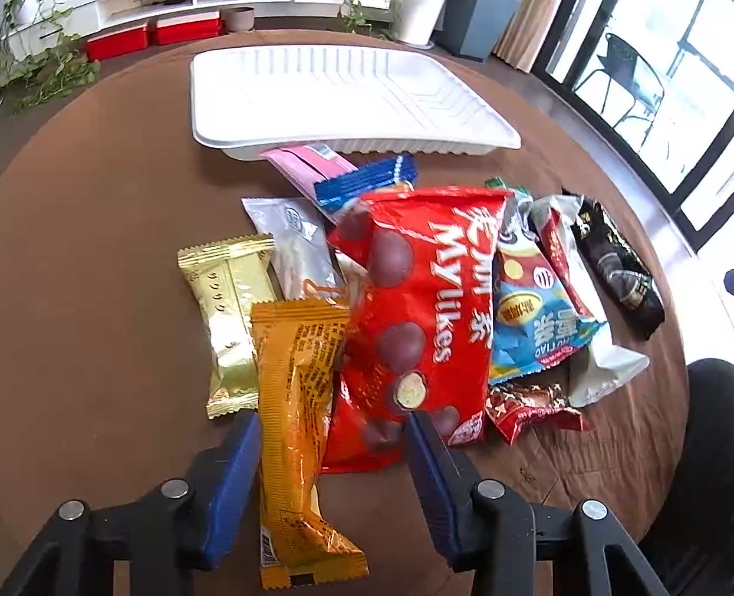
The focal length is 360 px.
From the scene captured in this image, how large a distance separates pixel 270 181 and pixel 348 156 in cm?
7.1

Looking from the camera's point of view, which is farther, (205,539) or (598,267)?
(598,267)

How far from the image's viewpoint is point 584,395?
0.702 feet

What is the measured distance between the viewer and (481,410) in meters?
0.164

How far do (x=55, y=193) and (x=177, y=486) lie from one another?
0.313 meters

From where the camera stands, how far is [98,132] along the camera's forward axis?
0.278m

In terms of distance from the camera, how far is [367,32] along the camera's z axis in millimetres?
1805

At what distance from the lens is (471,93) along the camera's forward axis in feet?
1.296

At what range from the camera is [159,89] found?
1.094 feet

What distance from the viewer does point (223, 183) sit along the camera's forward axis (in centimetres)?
26.5

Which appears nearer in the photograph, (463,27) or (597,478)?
(597,478)

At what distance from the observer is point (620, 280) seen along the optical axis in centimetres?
28.2

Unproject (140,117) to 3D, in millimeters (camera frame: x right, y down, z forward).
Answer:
(-230, -197, 298)

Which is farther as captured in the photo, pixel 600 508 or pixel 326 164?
pixel 326 164

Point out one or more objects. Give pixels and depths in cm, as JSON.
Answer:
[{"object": "gold packet", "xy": [231, 303], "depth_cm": 18.6}, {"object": "empty white tray", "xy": [344, 96], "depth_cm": 37.9}, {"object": "round brown table", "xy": [78, 303], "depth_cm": 18.5}, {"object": "orange packet", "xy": [296, 421], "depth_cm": 13.8}, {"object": "blue bag", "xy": [532, 315], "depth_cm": 19.2}]

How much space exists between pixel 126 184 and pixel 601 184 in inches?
22.16

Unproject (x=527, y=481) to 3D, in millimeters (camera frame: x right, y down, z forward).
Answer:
(103, 110, 191)

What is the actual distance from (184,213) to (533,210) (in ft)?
0.930
